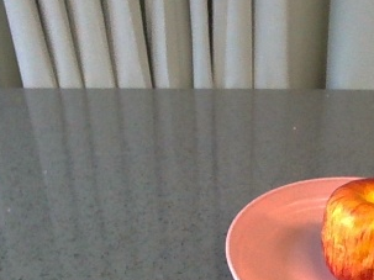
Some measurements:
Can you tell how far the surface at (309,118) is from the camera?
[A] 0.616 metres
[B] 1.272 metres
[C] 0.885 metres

A

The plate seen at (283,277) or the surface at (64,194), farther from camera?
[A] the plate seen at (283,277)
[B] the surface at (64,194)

B

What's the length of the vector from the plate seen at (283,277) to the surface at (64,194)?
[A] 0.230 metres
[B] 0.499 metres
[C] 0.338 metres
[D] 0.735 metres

A

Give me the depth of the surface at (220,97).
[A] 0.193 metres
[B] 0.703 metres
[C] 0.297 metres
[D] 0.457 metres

B

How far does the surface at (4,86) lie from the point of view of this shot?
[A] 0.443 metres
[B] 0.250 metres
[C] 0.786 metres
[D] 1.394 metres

C

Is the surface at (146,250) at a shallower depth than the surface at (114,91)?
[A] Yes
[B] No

A

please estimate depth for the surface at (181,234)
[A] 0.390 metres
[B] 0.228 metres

A

